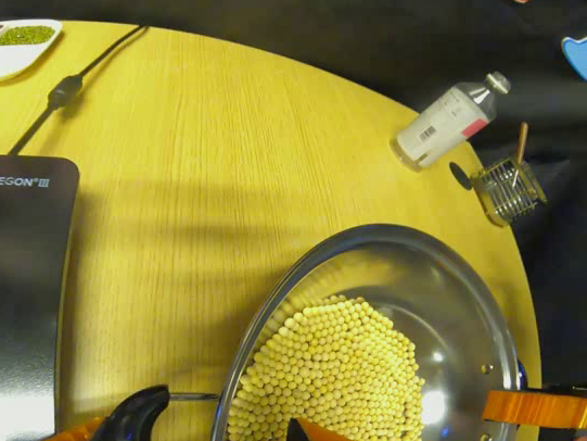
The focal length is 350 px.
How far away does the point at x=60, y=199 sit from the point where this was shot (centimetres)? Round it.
~14 cm
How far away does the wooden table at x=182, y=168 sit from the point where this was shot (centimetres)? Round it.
~25 cm
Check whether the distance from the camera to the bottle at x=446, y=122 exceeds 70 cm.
nope
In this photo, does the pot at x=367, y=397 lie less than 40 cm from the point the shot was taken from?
yep
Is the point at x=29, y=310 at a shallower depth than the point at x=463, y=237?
yep
